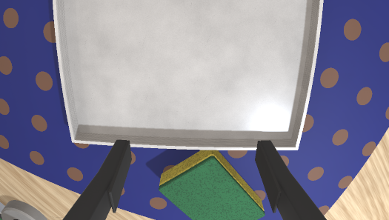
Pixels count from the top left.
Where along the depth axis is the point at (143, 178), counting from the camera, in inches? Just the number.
12.3
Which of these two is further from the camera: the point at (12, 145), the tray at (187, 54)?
point at (12, 145)
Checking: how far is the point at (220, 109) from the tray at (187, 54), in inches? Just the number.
2.6
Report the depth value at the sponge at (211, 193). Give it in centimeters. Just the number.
28.5
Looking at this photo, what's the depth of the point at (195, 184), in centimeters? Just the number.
27.9
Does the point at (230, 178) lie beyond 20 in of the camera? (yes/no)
no
